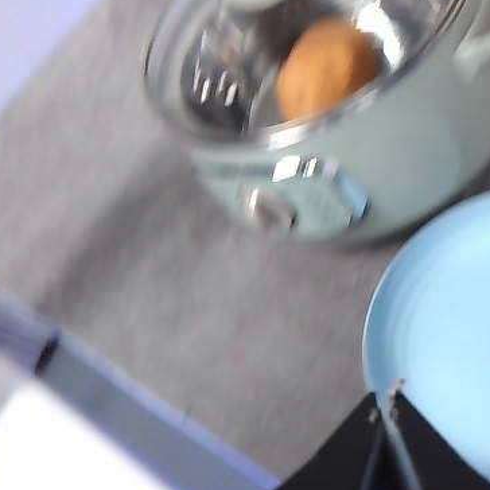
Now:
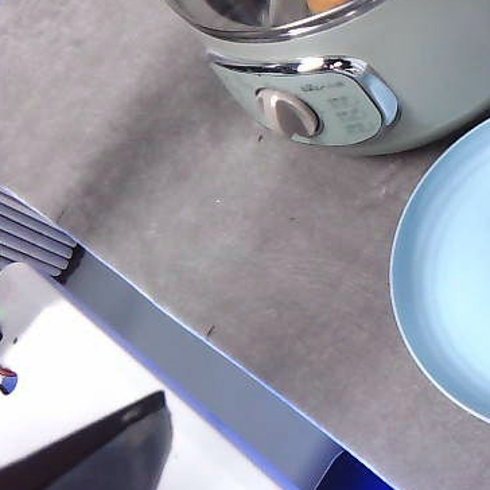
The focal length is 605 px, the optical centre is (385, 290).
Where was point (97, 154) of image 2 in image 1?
[80, 251]
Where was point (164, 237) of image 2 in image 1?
[144, 327]
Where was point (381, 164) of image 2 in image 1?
[352, 253]
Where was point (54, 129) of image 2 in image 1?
[39, 230]
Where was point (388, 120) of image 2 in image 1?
[357, 213]
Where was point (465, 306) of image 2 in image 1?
[433, 381]
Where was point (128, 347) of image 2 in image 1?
[102, 437]
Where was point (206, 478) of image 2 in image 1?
out of view
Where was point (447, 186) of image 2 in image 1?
[413, 271]
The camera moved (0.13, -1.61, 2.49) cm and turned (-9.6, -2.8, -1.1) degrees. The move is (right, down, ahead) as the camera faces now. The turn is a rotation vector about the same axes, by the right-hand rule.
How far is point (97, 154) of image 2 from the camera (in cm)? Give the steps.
In image 1: (80, 251)
Lens distortion: small
With the camera's turn undone = (80, 251) rotated by (9.6, 2.8, 1.1) degrees = (111, 144)
Shift in x = 111 - 97 = 14 px
Pixels from centre = 111 - 385 = -274 px
Depth = (focal length · move right - pixels from centre · move ahead) / shift = (605 · 0.13 - (-274) · 2.49) / 14 = (78.65 - (-682.26)) / 14 = 760.91 / 14 = 54.4 cm
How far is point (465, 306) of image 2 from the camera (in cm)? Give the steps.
In image 1: (433, 381)
Lens distortion: small
With the camera's turn undone = (433, 381) rotated by (9.6, 2.8, 1.1) degrees = (461, 280)
Shift in y = 280 - 306 = -26 px
Pixels from centre = 280 - 290 = -10 px
Depth = (focal length · move down - pixels from centre · move ahead) / shift = (605 · (-1.61) - (-10) · 2.49) / (-26) = (-974.05 - (-24.9)) / (-26) = -949.15 / (-26) = 36.5 cm
